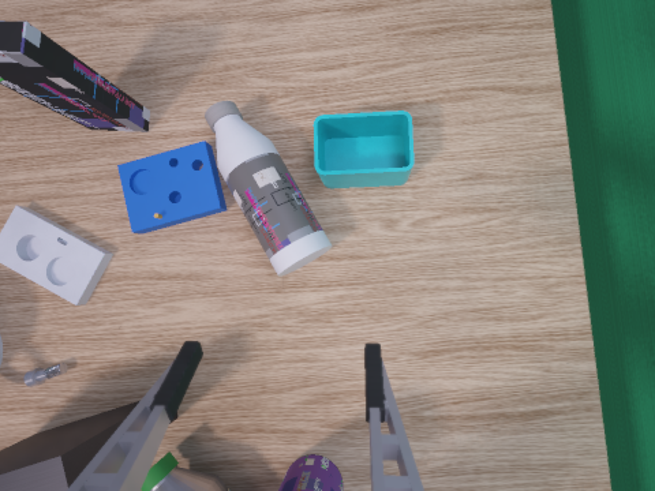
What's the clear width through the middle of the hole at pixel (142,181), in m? 0.025 meters.
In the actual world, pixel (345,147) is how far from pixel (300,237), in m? 0.107 meters.
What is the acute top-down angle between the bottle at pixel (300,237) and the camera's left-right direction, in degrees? 60 degrees.
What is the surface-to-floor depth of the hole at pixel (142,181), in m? 0.005 meters.
